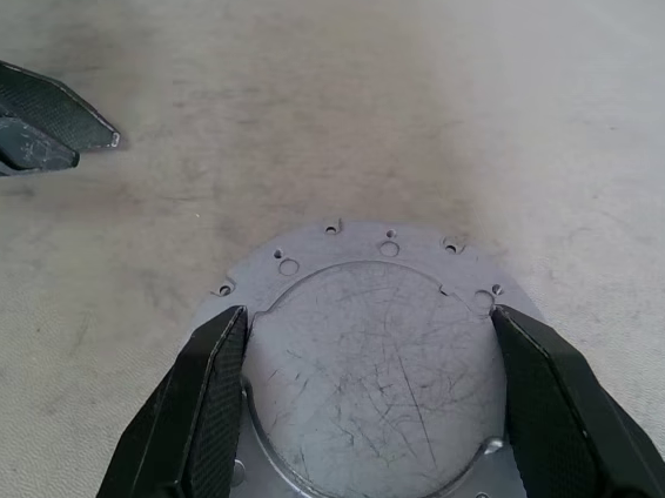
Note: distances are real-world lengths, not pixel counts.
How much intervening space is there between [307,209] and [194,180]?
42mm

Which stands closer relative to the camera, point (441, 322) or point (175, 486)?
point (175, 486)

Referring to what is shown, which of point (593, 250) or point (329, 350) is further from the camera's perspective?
point (593, 250)

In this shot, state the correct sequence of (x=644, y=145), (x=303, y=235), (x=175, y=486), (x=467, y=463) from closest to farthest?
(x=175, y=486), (x=467, y=463), (x=303, y=235), (x=644, y=145)

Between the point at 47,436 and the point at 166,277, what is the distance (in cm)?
5.1

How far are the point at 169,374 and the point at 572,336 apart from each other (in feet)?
0.342

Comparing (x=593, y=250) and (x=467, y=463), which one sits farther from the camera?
(x=593, y=250)

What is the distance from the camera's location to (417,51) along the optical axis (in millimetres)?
195

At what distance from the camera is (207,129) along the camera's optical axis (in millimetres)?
171

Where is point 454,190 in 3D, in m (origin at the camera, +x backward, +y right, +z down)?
(-0.154, 0.040, -0.019)

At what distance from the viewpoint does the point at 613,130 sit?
6.54 inches

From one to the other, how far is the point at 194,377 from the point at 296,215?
7.9cm

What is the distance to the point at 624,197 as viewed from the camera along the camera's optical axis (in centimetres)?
15.0

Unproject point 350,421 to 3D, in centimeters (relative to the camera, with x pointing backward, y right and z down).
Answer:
(-9.3, 0.4, 3.5)

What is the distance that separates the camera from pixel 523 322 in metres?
0.097

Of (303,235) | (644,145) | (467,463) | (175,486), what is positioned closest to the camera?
(175,486)

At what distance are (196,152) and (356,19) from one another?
10.0 cm

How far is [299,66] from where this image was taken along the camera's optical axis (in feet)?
0.623

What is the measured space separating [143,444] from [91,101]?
0.160m

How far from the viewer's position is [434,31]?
20.2 cm

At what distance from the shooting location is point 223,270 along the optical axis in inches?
5.41

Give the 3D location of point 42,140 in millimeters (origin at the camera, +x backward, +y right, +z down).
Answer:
(-119, -77, -29)

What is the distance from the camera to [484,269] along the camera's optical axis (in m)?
0.115
